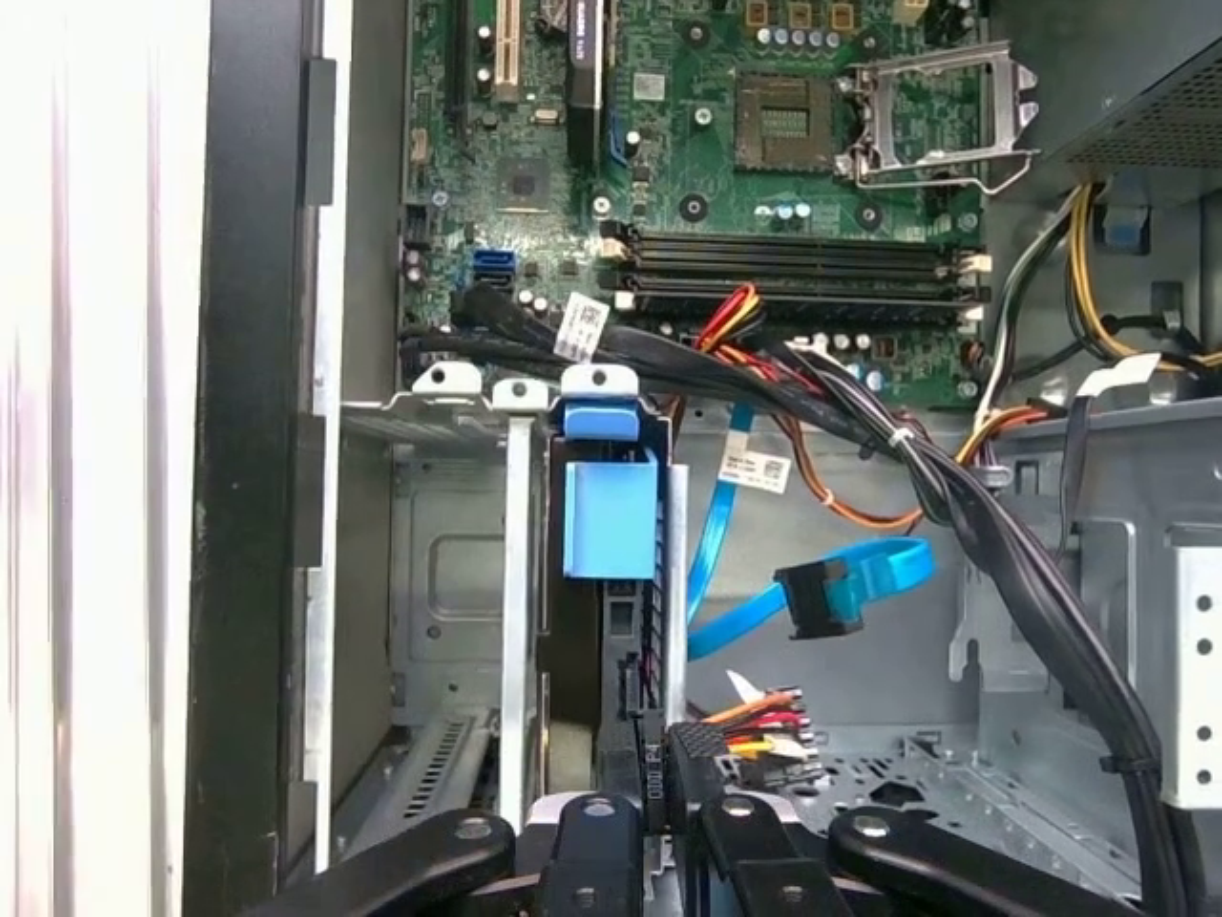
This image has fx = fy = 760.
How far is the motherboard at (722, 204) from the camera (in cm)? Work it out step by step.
True span ≈ 24.1 cm
Opposite edges: (403, 204), (980, 204)
Span in the image = 980 - 403 = 577 px
Distance from the camera = focal length × true span / span in the image = 760 × 24.1 / 577 = 31.7 cm
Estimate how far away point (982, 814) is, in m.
0.257
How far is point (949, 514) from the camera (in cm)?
24.8
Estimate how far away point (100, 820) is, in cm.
31.6
